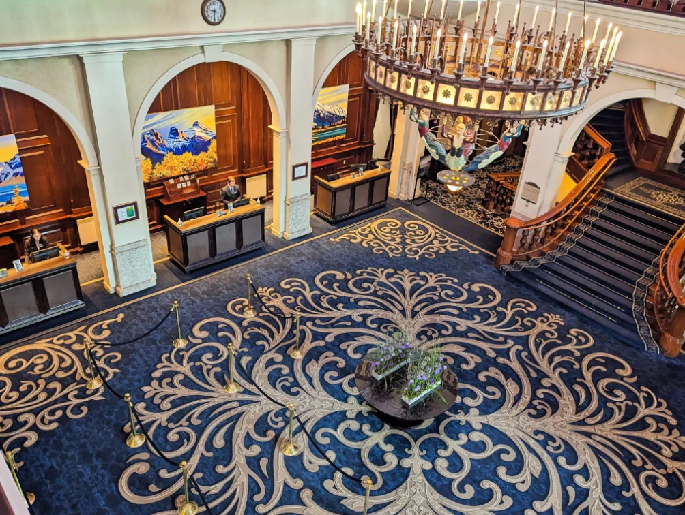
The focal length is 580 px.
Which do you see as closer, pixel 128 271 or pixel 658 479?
pixel 658 479

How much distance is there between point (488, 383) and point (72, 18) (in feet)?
25.8

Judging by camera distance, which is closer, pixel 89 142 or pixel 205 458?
pixel 205 458

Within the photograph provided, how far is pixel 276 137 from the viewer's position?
37.3 ft

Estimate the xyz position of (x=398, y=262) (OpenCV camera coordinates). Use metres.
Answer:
(1.12, 0.10, 11.67)

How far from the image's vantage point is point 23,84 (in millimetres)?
8002

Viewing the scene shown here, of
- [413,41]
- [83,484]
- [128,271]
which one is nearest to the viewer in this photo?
[413,41]

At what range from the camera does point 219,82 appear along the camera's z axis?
11.8 m

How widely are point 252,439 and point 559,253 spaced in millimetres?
7219

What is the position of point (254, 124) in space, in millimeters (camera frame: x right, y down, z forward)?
(-1921, -2921, 12718)

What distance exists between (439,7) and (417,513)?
891 centimetres

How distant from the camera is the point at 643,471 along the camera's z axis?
750 cm

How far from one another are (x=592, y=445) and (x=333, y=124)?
9.23 meters

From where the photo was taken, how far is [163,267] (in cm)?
1104

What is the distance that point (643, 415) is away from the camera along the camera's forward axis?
8.36m

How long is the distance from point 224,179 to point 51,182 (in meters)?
3.56

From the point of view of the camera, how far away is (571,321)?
1032 centimetres

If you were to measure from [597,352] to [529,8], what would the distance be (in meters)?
6.31

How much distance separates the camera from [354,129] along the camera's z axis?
14706mm

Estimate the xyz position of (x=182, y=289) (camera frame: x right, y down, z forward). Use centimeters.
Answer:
(-288, 58, 1039)

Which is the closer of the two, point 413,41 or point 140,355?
point 413,41

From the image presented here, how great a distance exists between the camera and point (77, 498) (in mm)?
6588

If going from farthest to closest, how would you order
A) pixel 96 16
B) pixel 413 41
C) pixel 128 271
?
1. pixel 128 271
2. pixel 96 16
3. pixel 413 41
